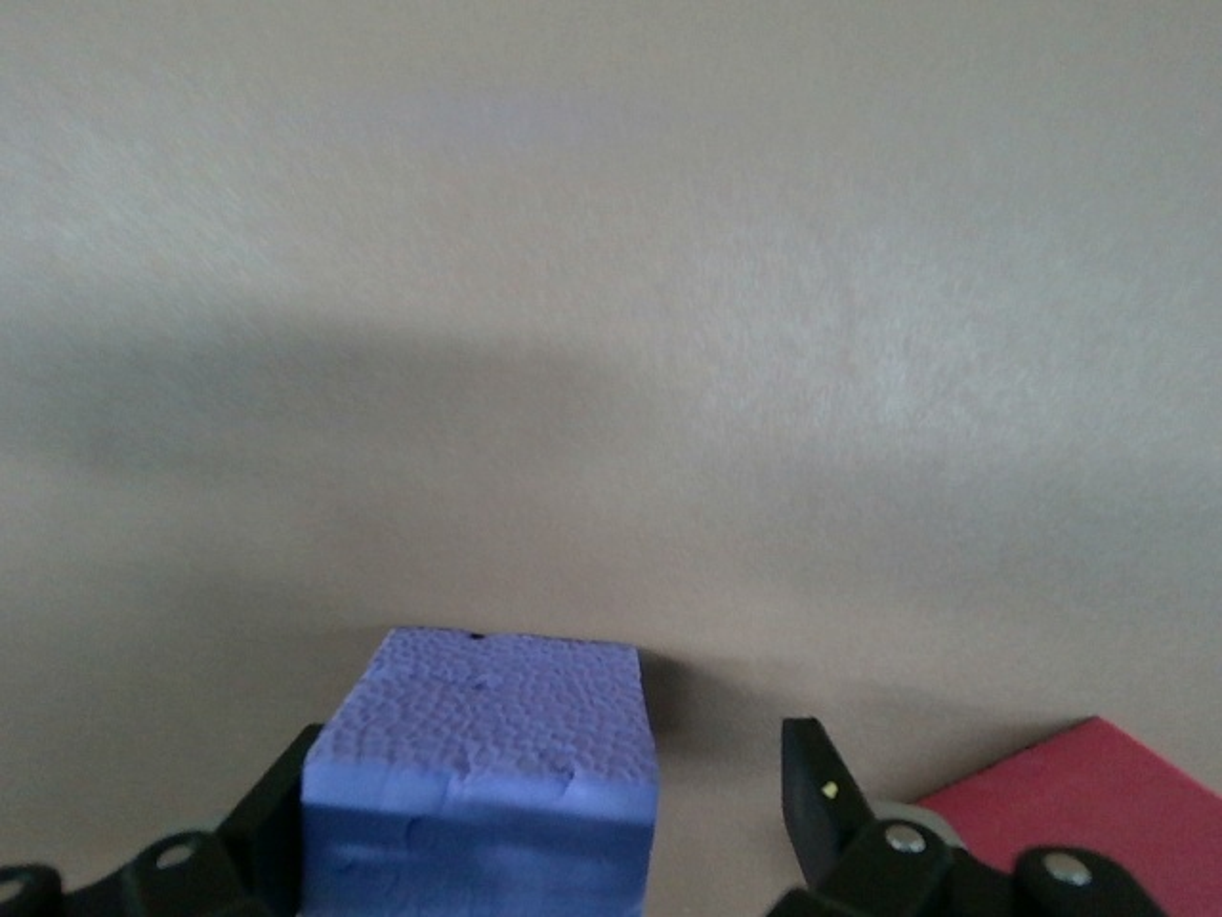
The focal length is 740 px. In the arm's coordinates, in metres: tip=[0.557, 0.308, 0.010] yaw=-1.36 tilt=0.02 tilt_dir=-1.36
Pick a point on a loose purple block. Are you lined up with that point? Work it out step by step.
Loose purple block: at (480, 784)
Spot straight below the gripper: (566, 730)
Gap right in the image ~ -0.011 m
Gap up in the image ~ 0.014 m, after correcting for the viewing angle (in raw pixels, the point is below the landing spot)
Image right, in the arm's axes = (cos(yaw), sin(yaw)) = (cos(-1.36), sin(-1.36)) = (0.209, -0.978)
Image up, in the arm's axes = (-sin(yaw), cos(yaw)) = (0.978, 0.209)
Move = gap right * image right + gap up * image up = -0.011 * (0.209, -0.978) + 0.014 * (0.978, 0.209) = (0.011, 0.014) m
New position = tip + move = (0.557, 0.308) + (0.011, 0.014) = (0.568, 0.322) m
Distance to move = sqrt(0.011**2 + 0.014**2) = 0.018 m
Lined up (within 0.02 m)? 0.018 < 0.02, so yes
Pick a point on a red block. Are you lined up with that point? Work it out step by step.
Red block: at (1089, 803)
Spot straight below the gripper: (566, 730)
Gap right in the image ~ 0.117 m
Gap up in the image ~ -0.019 m
Image right, in the arm's axes = (cos(yaw), sin(yaw)) = (cos(-1.36), sin(-1.36)) = (0.209, -0.978)
Image up, in the arm's axes = (-sin(yaw), cos(yaw)) = (0.978, 0.209)
Move = gap right * image right + gap up * image up = 0.117 * (0.209, -0.978) + (-0.019) * (0.978, 0.209) = (0.006, -0.118) m
New position = tip + move = (0.557, 0.308) + (0.006, -0.118) = (0.563, 0.190) m
Distance to move = sqrt(0.006**2 + (-0.118)**2) = 0.118 m
Lined up (within 0.02 m)? 0.118 >= 0.02, so no
